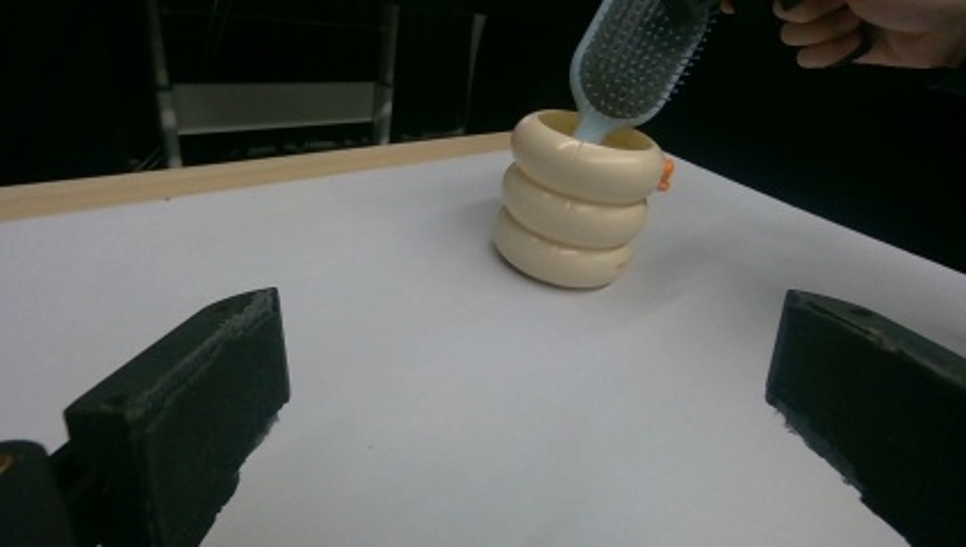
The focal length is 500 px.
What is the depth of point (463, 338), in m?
0.282
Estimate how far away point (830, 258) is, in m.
0.481
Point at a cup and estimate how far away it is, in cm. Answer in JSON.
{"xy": [582, 199], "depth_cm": 30.6}
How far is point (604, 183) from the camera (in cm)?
29.6
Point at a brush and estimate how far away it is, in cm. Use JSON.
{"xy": [632, 55], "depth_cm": 31.5}
